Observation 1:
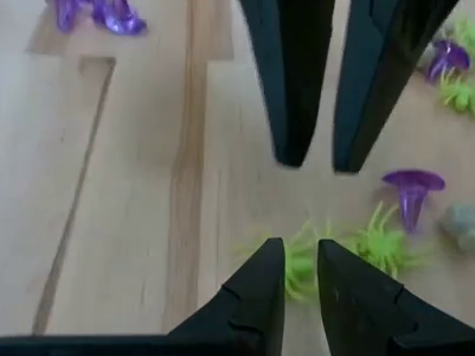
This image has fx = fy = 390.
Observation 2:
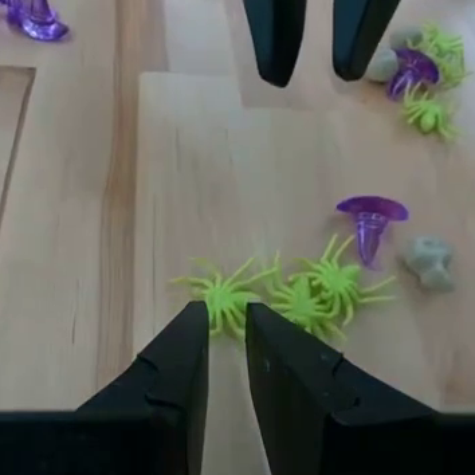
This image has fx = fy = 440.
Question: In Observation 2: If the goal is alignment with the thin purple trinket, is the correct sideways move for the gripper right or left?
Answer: right

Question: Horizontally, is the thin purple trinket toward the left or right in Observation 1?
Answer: right

